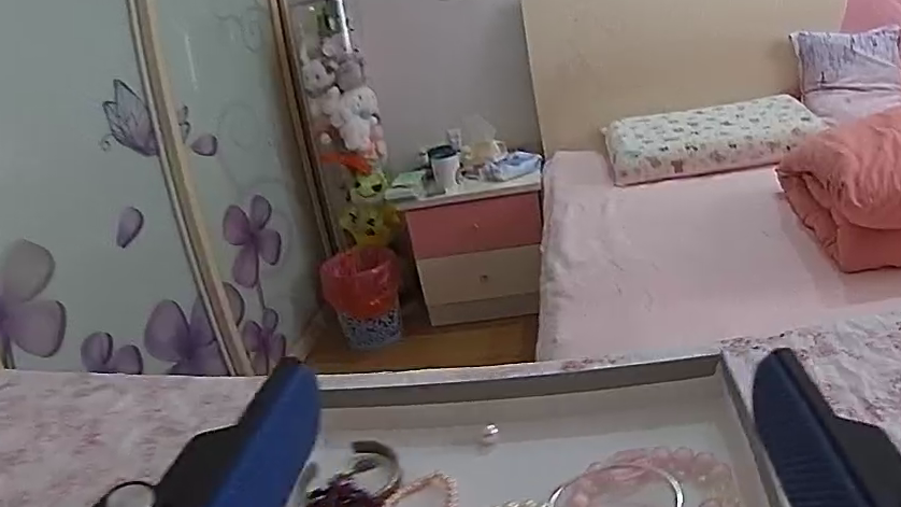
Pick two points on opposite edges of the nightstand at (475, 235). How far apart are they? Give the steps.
Physical size ≈ 46.5 cm
Endpoints: (468, 180), (486, 319)
Size in pixels = sqrt((486 - 468)^2 + (319 - 180)^2) = 140 px
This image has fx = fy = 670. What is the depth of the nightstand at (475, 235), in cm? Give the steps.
Distance = focal length * physical size / size in pixels = 670 * 46.5 / 140 = 222.5 cm
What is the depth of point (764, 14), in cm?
214.6
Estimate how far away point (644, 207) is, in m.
1.680
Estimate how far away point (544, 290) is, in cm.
137.9
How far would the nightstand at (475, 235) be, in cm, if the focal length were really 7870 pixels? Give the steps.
Distance = focal length * physical size / size in pixels = 7870 * 46.5 / 140 = 2614.0 cm
